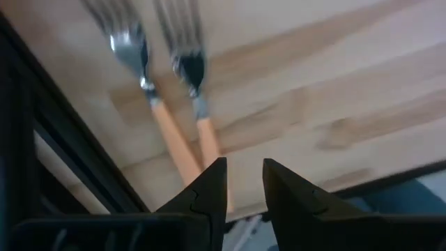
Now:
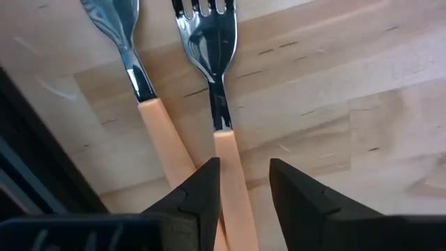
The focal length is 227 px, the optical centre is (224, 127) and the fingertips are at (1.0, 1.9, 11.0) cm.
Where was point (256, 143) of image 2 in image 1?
[223, 124]
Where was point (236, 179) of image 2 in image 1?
[212, 149]
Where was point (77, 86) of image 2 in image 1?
[109, 98]
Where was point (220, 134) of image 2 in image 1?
[201, 121]
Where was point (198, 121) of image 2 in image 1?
[187, 113]
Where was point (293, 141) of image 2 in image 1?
[245, 121]
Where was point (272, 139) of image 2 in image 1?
[232, 121]
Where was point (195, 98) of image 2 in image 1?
[184, 99]
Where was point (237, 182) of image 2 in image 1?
[213, 148]
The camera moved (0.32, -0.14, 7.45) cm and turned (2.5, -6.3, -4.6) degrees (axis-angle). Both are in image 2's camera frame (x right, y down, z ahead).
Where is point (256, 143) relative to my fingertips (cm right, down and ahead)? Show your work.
In image 1: (223, 124)
Lens distortion: small
Corrected for the turn = (223, 124) rotated by (-2.5, 6.3, 4.6) degrees = (248, 135)
Parallax in x = 248 - 256 = -8 px, too small to triangulate
Estimated depth ≈ 12.1 cm
Right of the camera = (x - centre x) * depth / focal length = (256 - 224) * 12.1 / 227 = 1.7 cm
Down from the camera = (y - centre y) * depth / focal length = (143 - 127) * 12.1 / 227 = 0.9 cm
From the fingertips = (right, down, depth) - fingertips = (1.7, 0.9, 12.1) - (1.0, 1.9, 11.0) = (0.7, -1.0, 1.1) cm
Between the fingers? maybe
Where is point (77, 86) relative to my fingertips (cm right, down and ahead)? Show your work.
In image 1: (109, 98)
Lens distortion: small
Corrected for the turn = (109, 98) rotated by (-2.5, 6.3, 4.6) degrees = (141, 101)
Parallax in x = 141 - 77 = 64 px
Pixels from centre = 141 - 224 = -83 px
Depth = (focal length * move right - pixels from centre * move ahead) / parallax = (227 * 0.32 - (-83) * 7.45) / 64 = (72.64 - (-618.35)) / 64 = 690.99 / 64 = 10.8 cm
Right of the camera = (x - centre x) * depth / focal length = (77 - 224) * 10.8 / 227 = -7.0 cm
Down from the camera = (y - centre y) * depth / focal length = (86 - 127) * 10.8 / 227 = -2.0 cm
From the fingertips = (right, down, depth) - fingertips = (-7.0, -2.0, 10.8) - (1.0, 1.9, 11.0) = (-8.0, -3.9, -0.2) cm
Between the fingers? no
